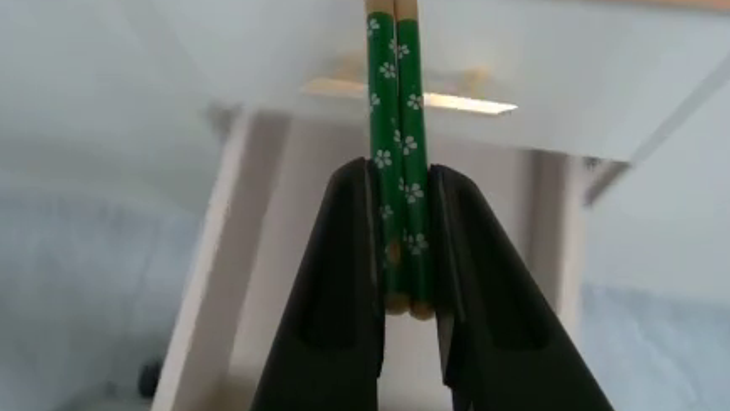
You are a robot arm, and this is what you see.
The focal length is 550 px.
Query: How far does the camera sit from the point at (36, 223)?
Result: 1.049 m.
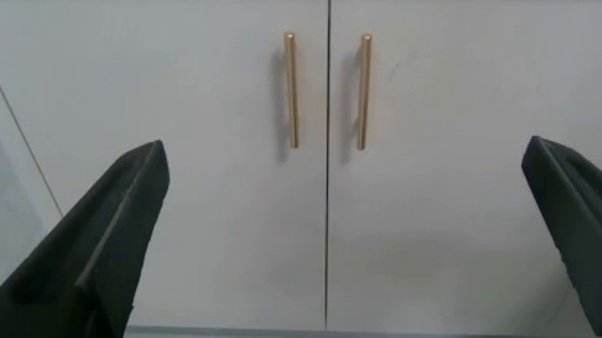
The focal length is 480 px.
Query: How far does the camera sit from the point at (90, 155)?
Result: 0.599 m.
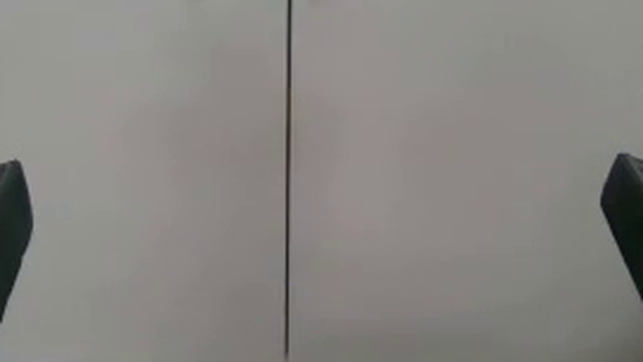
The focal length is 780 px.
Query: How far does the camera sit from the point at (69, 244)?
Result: 0.621 m.
